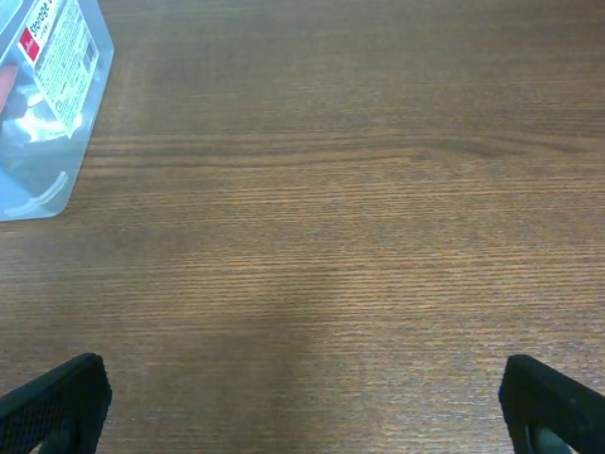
### How far past the fingertips, in the pointing direction, is the white label at (x=69, y=58)?
about 190 mm

### lateral/vertical alignment correction for the white label at (x=69, y=58)
141 mm left, 61 mm up

### For alignment with the container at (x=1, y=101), what lateral step should the arm take?
142 mm left

### Measured only along the gripper's pointing direction, how far away from the fingertips is the container?
about 124 mm

### wrist cam: the container above or below the jaws' center line, how far
45 mm up

